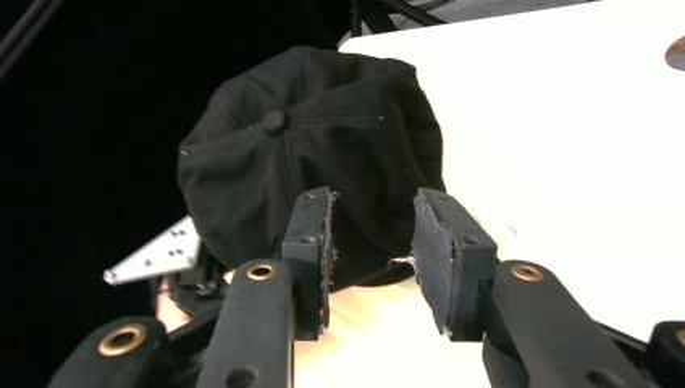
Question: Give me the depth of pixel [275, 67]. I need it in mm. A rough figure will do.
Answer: approx. 292 millimetres

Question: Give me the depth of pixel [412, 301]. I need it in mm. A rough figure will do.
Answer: approx. 385 millimetres

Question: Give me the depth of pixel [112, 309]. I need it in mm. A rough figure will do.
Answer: approx. 1162 millimetres

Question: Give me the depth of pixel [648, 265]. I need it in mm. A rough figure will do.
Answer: approx. 275 millimetres

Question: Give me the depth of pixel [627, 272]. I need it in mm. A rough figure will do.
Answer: approx. 281 millimetres

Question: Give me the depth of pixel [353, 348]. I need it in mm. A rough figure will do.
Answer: approx. 404 millimetres

